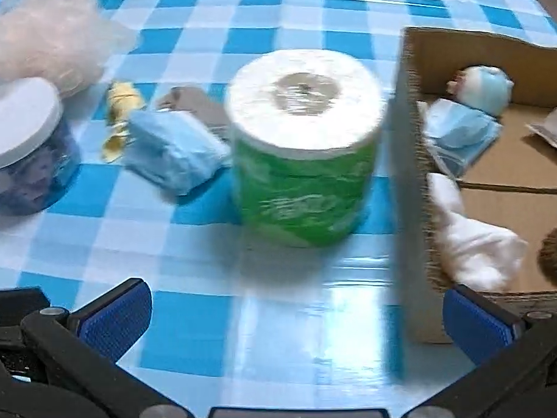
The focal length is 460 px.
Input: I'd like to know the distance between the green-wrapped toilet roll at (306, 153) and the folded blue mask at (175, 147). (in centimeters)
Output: 12.6
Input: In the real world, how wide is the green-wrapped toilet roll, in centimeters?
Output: 8.7
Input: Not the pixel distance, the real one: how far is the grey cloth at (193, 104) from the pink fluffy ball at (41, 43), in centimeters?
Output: 14.9
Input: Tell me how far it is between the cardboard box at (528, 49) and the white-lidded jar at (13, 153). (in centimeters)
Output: 43.3
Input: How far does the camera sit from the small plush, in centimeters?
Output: 35.8
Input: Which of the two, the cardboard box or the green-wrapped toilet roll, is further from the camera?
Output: cardboard box
